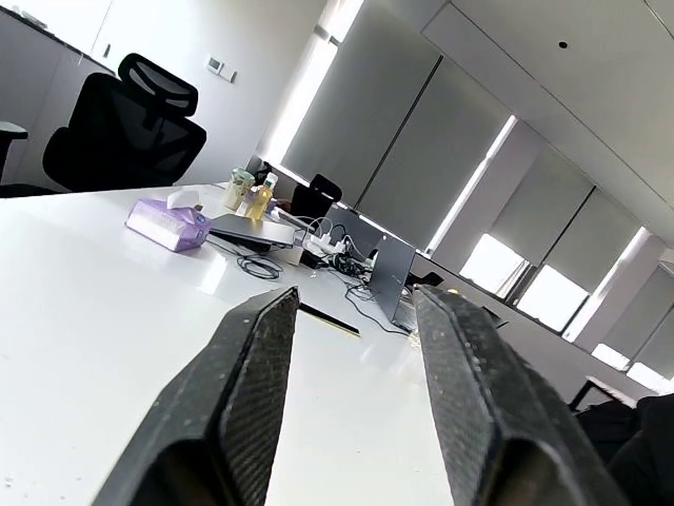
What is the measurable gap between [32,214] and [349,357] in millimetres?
517

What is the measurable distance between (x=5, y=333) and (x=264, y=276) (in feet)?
1.574

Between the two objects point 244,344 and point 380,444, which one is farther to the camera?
point 380,444

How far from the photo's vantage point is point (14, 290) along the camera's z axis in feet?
0.987

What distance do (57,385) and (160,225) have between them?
0.389 m

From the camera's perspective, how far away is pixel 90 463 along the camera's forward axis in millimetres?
210

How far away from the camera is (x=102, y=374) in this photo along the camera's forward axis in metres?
0.276

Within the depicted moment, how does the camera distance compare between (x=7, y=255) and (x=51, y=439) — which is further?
(x=7, y=255)

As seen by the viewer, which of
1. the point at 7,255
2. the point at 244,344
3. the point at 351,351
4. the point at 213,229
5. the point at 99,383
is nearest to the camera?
the point at 244,344

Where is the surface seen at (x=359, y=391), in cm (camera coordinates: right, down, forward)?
(1.7, 18.1, 49.0)

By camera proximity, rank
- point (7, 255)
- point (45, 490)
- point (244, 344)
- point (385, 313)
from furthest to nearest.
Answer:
point (385, 313) → point (7, 255) → point (45, 490) → point (244, 344)

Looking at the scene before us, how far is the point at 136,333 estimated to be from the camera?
0.342 m

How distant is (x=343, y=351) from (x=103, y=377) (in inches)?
15.14

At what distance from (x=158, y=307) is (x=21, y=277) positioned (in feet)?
0.424

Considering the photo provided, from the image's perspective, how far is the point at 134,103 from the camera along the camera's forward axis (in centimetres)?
139.8

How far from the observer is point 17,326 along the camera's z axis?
269 mm

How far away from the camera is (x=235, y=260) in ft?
2.365

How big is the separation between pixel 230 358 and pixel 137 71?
180.9cm

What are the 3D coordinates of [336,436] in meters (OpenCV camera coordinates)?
(-0.014, 0.188, 0.369)

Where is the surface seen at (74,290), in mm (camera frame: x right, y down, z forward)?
(-298, 18, 348)

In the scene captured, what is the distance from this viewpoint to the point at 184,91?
4.763 ft

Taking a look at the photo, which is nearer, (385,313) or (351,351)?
(351,351)

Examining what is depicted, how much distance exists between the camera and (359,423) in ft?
1.359
